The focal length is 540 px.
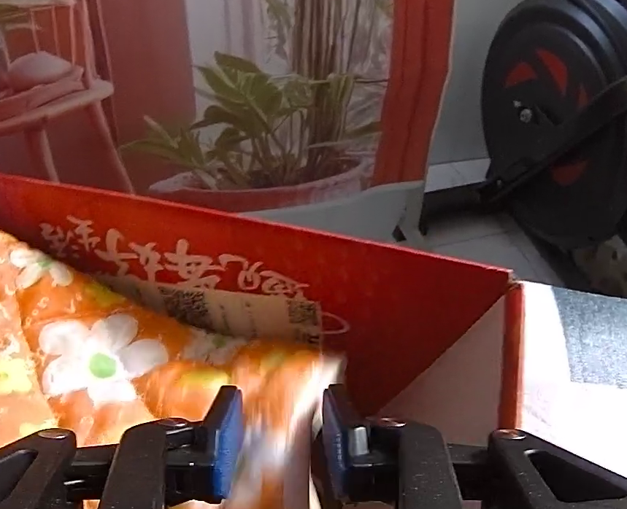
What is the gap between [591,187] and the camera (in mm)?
873

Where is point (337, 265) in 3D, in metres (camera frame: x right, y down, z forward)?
(0.009, 0.004, 0.208)

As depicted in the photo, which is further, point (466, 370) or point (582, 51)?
point (582, 51)

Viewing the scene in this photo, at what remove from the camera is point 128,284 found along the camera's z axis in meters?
0.248

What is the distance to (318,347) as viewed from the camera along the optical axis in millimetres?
234

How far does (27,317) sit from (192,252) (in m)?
0.078

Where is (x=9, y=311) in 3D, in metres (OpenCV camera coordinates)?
(-0.129, 0.023, 0.205)

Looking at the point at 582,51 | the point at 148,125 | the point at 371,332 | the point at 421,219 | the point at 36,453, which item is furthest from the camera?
the point at 421,219

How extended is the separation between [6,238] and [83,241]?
3.8 cm

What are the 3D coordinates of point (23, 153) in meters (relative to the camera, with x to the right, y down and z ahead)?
(-0.418, -0.150, 0.702)

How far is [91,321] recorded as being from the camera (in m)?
0.220

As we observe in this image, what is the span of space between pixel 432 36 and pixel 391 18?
2.98 inches

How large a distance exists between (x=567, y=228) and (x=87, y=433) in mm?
980

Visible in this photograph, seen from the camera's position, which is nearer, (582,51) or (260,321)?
(260,321)

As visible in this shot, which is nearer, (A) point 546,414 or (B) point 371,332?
(B) point 371,332

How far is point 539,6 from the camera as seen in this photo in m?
0.876

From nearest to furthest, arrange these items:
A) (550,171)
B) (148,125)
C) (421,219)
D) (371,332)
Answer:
(371,332), (148,125), (550,171), (421,219)

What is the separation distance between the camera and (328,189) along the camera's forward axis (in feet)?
2.961

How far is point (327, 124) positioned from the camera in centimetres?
81.9

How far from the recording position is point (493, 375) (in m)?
0.173

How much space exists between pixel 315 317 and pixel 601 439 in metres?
0.197

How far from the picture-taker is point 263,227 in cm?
20.7

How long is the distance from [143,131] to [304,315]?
23.97 inches
